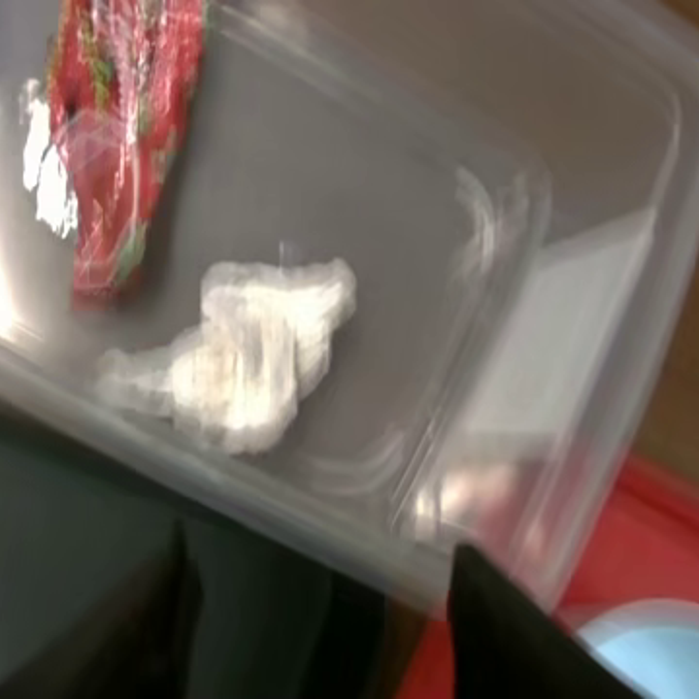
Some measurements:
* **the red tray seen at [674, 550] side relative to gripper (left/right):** right
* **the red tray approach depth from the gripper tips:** 141 millimetres
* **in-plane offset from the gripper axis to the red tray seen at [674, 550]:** right by 157 millimetres, down by 130 millimetres
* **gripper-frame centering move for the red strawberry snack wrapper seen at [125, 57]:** left by 79 millimetres, up by 68 millimetres
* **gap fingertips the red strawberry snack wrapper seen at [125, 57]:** 232 millimetres
